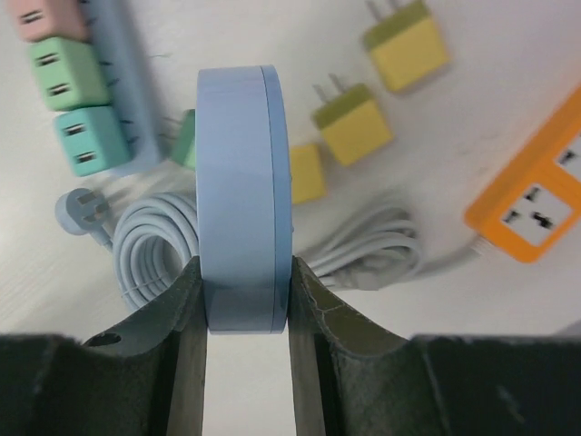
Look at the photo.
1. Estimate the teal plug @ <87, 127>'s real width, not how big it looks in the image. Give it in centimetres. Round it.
About 4 centimetres.
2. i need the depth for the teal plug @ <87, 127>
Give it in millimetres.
Maybe 242 millimetres.
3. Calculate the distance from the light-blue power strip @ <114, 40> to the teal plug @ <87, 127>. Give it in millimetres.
Around 74 millimetres.
